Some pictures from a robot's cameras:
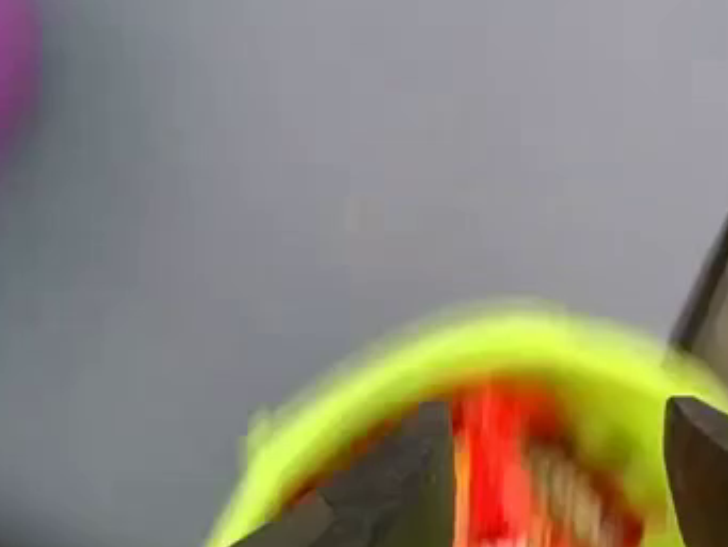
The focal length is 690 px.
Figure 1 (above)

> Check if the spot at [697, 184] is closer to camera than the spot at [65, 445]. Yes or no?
No
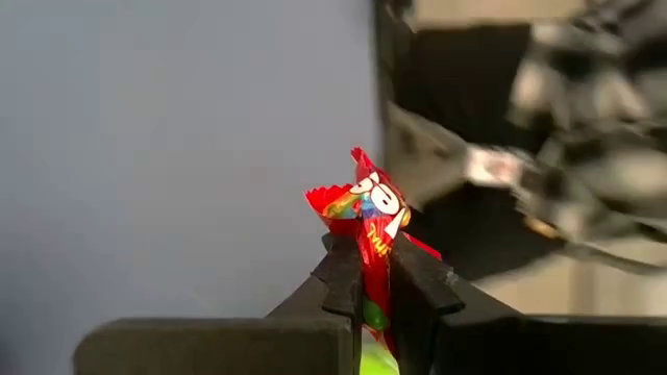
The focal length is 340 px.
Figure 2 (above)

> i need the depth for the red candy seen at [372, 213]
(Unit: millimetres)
87 mm
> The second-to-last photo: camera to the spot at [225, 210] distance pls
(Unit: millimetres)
253 mm
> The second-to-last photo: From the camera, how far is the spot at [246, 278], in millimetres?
252 mm
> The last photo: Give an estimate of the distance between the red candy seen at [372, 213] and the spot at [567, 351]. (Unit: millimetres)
55 mm
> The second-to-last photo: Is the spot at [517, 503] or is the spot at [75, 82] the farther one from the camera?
The spot at [75, 82]
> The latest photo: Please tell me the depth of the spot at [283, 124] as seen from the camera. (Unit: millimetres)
257 mm
